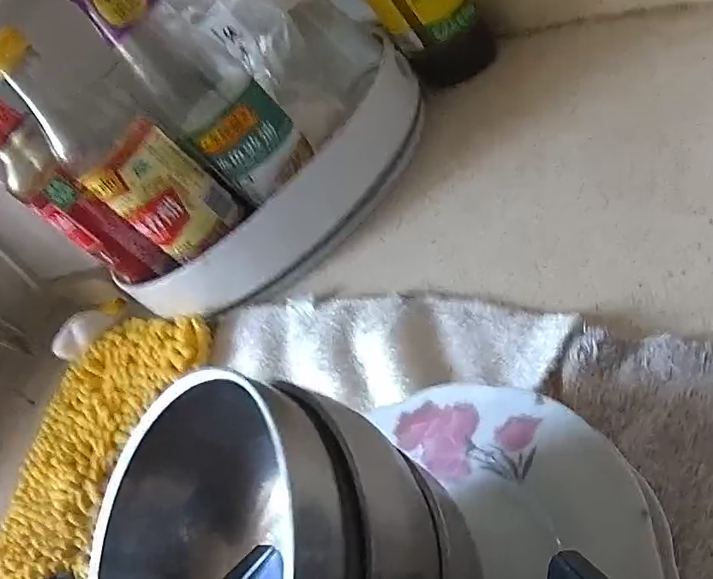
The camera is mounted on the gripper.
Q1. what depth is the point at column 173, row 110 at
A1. ~15.5 inches

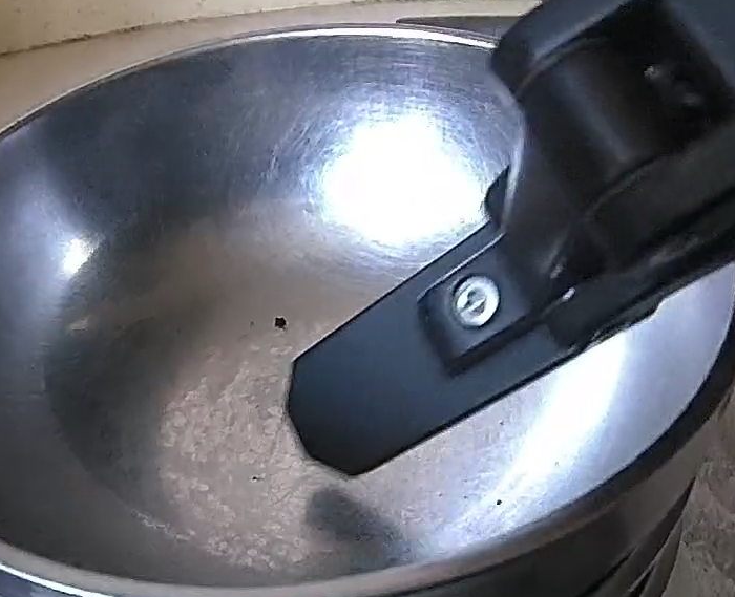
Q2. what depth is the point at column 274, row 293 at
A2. ~5.8 inches

